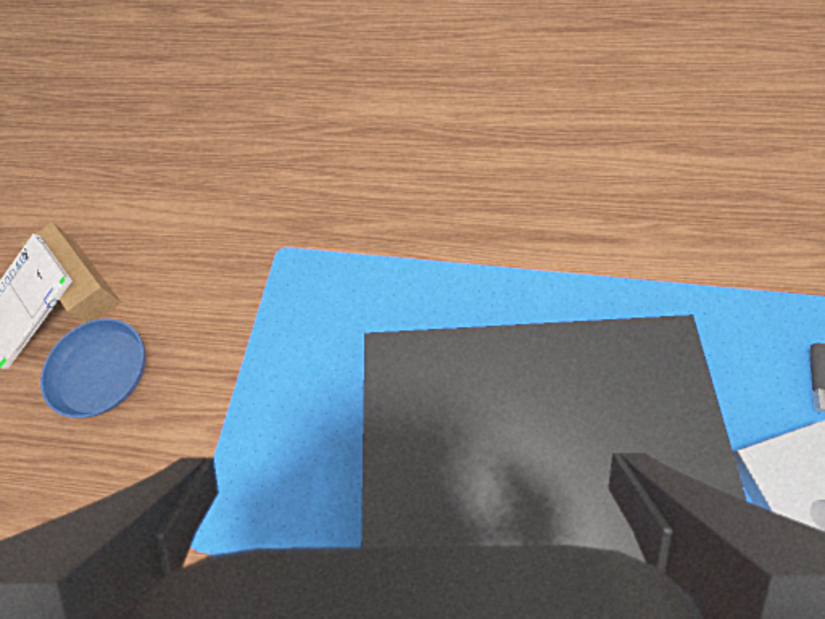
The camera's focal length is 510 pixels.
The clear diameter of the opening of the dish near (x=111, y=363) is 3 in.
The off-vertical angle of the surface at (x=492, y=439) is 90 deg.
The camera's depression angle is 64 deg.
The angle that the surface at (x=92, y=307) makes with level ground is 90 deg.
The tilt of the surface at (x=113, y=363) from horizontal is 0 deg.
